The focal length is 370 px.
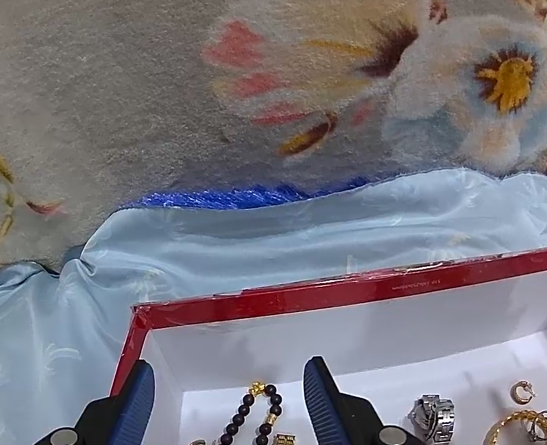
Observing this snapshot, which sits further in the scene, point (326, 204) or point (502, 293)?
point (326, 204)

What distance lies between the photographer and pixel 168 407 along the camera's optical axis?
0.206 m

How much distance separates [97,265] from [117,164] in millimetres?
95

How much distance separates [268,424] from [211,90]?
9.53 inches

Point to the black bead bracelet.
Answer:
(242, 442)

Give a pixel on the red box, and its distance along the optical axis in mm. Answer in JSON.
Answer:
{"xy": [366, 288], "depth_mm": 198}

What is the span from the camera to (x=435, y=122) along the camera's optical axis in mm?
307

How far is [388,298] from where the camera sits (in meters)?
0.202

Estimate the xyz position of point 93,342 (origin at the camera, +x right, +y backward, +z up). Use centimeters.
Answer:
(-14.3, -25.9, -9.3)

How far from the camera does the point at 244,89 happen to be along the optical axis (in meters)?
0.277

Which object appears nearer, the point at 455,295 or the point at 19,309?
the point at 455,295

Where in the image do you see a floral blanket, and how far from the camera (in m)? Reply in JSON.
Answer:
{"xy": [107, 58], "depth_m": 0.241}

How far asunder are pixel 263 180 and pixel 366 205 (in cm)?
9.8

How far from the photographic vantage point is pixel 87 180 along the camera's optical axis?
0.310 metres

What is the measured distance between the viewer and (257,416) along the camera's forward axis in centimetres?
22.0

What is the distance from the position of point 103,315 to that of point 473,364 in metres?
0.299

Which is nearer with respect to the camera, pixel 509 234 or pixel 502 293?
pixel 502 293

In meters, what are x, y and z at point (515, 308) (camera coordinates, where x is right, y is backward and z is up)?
(0.175, -0.219, -0.054)

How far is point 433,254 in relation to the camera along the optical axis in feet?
0.918

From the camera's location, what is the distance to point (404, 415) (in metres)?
0.208
